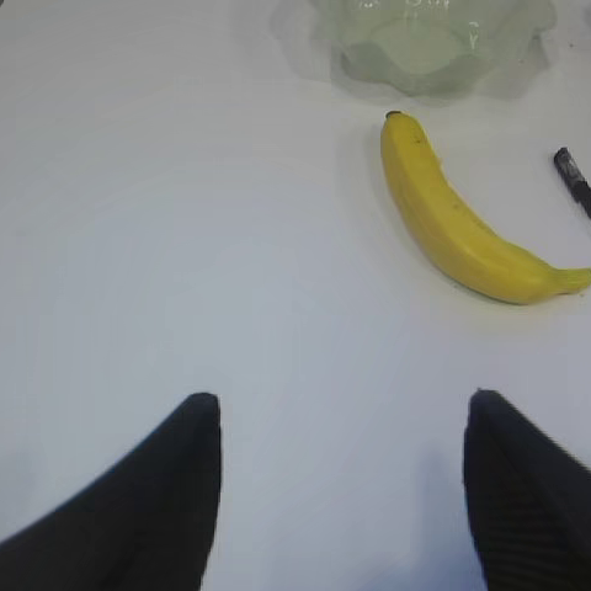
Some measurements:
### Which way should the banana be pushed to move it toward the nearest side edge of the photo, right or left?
right

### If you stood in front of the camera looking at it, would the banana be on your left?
yes

